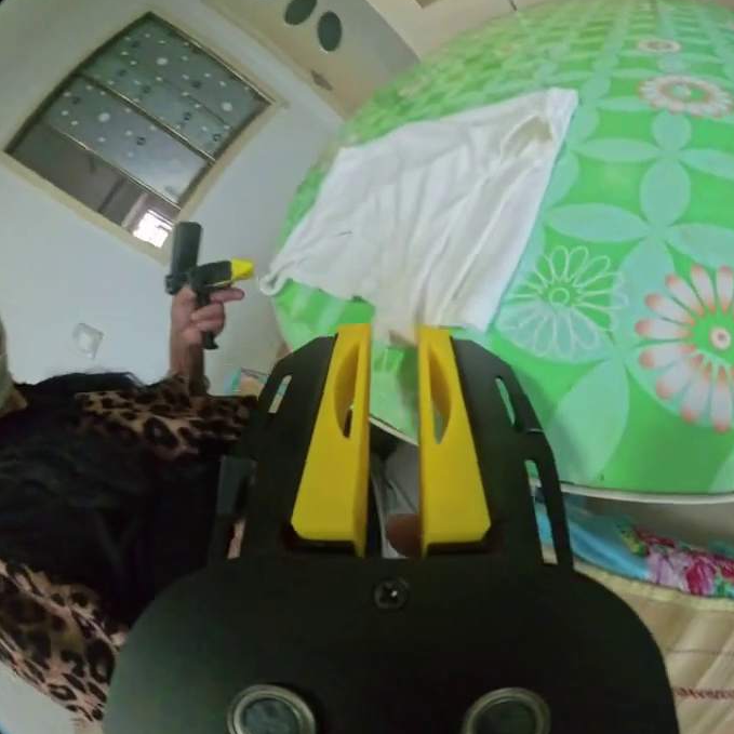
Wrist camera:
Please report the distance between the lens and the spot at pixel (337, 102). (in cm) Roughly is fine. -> 179 centimeters
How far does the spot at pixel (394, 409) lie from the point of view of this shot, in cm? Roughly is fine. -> 19 centimeters
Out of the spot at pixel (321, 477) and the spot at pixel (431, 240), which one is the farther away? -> the spot at pixel (431, 240)
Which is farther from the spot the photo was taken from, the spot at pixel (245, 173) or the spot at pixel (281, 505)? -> the spot at pixel (245, 173)
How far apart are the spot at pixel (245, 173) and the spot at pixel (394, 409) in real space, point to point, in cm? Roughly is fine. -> 223 centimeters
